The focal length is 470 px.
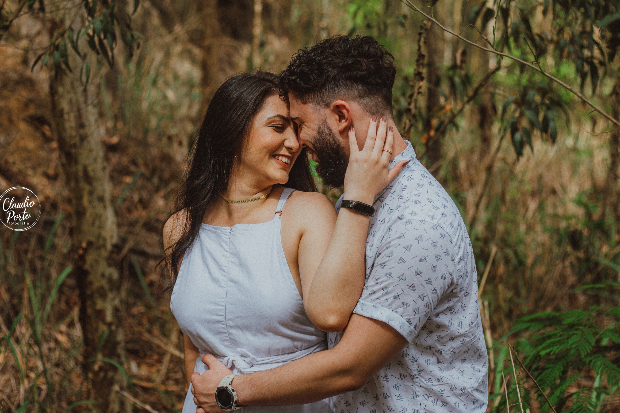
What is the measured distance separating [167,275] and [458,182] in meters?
2.82

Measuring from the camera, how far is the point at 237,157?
1837mm

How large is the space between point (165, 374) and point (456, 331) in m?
3.02

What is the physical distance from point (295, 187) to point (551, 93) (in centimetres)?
170

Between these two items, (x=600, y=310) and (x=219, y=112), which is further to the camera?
(x=600, y=310)

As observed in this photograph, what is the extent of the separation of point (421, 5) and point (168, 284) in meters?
2.31

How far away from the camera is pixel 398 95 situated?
380cm

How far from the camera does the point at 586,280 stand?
405cm

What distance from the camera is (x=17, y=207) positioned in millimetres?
2935

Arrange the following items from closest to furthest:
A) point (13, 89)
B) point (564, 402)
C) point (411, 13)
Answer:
point (564, 402) → point (13, 89) → point (411, 13)

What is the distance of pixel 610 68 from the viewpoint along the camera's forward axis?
4295 millimetres

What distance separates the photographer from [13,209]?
291 centimetres

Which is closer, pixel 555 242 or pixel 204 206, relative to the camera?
pixel 204 206

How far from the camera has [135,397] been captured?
10.6 ft

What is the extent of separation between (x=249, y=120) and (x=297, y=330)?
77 centimetres

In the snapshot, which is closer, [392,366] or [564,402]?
[392,366]

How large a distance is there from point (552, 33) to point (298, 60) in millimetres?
1877

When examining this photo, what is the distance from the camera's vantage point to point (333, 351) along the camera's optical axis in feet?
4.30

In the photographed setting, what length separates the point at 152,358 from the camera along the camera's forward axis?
13.2 feet

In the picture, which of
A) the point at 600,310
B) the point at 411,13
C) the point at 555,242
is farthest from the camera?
the point at 411,13

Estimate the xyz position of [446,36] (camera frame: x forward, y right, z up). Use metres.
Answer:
(11.10, 3.21, 4.01)

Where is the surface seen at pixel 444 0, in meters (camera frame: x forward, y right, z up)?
(10.53, 3.01, 4.60)

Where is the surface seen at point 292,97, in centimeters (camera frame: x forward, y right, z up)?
(170, -6, 39)
